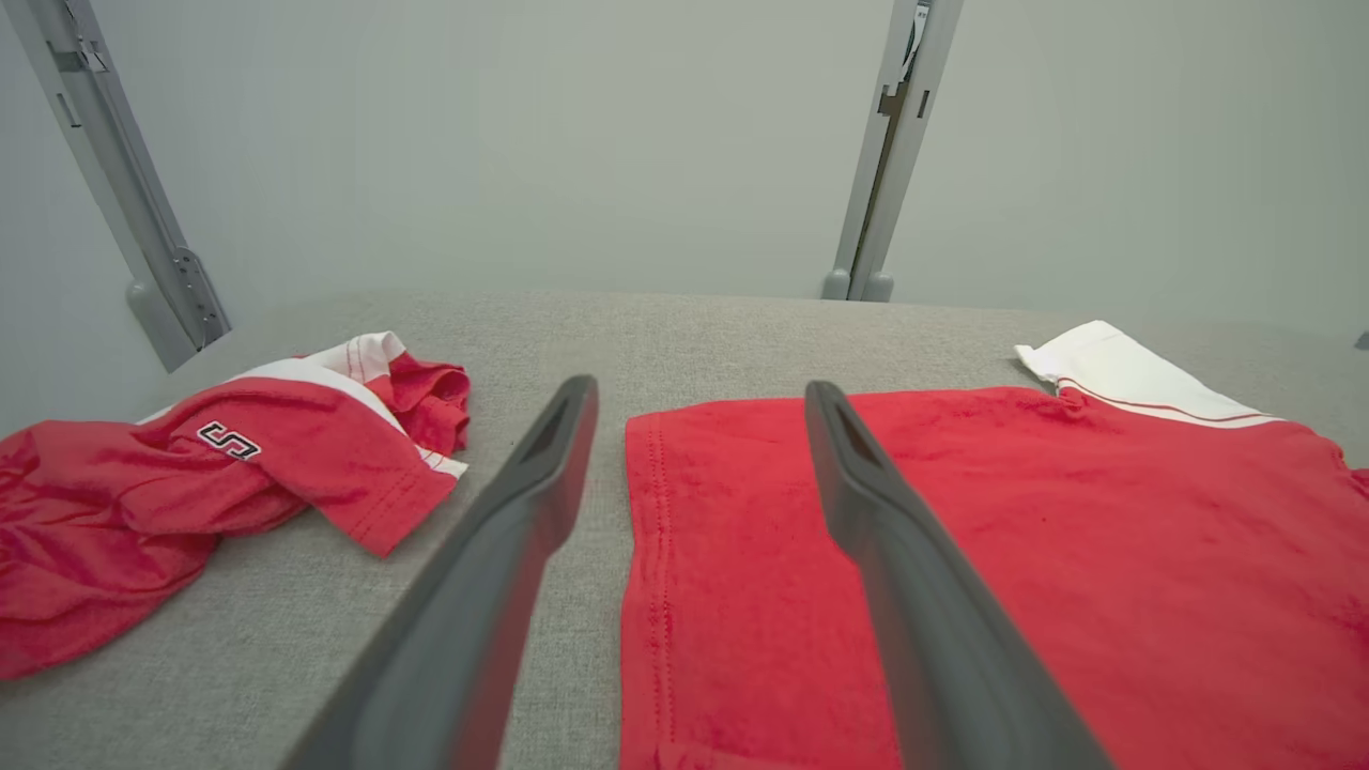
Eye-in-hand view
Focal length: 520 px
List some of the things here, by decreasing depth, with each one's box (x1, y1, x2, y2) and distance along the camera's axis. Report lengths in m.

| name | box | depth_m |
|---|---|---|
| red shirt | [621, 338, 1369, 770] | 0.230 |
| red shirt | [0, 335, 470, 678] | 0.211 |

